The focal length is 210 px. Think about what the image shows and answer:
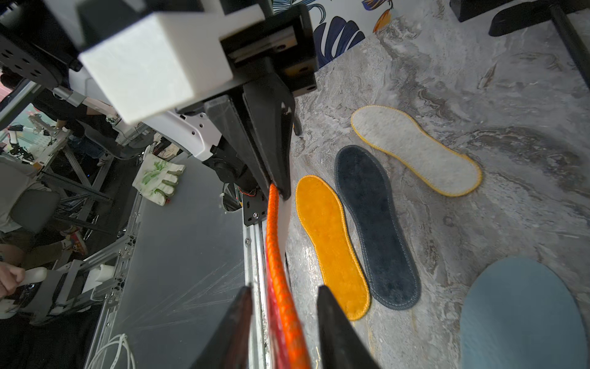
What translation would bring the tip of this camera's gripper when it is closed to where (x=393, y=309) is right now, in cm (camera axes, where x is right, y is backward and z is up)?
(13.8, -17.0, -10.4)

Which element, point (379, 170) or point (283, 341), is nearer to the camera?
point (283, 341)

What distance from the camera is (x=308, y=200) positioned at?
1.285 ft

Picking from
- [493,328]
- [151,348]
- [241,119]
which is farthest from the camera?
[151,348]

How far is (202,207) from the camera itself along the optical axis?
0.543m

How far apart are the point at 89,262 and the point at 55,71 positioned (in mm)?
656

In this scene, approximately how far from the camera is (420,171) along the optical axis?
1.051 ft

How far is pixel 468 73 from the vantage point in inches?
14.03

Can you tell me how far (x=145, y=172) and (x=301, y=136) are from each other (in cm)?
62.6

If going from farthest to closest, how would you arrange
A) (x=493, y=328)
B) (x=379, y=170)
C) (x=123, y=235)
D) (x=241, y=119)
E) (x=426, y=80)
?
(x=123, y=235)
(x=426, y=80)
(x=379, y=170)
(x=493, y=328)
(x=241, y=119)

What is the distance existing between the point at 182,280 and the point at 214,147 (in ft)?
0.992

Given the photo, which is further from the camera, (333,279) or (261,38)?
(333,279)

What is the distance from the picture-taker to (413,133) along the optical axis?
1.145 ft

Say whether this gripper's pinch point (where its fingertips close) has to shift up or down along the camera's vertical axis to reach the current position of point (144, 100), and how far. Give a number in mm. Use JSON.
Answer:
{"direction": "up", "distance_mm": 76}

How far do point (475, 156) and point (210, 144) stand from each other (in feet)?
1.325

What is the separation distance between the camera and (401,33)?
0.481 meters

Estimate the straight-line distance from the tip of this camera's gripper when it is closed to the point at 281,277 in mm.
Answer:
15

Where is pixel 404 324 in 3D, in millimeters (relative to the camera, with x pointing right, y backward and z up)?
(146, -254, -165)

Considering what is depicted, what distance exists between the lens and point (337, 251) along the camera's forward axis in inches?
12.80

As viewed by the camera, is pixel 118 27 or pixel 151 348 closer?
pixel 118 27

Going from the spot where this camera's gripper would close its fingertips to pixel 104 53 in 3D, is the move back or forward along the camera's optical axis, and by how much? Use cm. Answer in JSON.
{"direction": "back", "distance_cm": 3.2}

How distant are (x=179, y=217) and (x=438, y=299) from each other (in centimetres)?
57.9

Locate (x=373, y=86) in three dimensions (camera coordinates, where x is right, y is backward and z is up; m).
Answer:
(0.190, -0.449, 0.191)

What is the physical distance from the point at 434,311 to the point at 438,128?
0.256 m

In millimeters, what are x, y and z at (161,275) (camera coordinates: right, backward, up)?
(-303, -503, -216)

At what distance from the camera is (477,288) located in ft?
0.769

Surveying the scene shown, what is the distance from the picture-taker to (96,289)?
1.920 ft
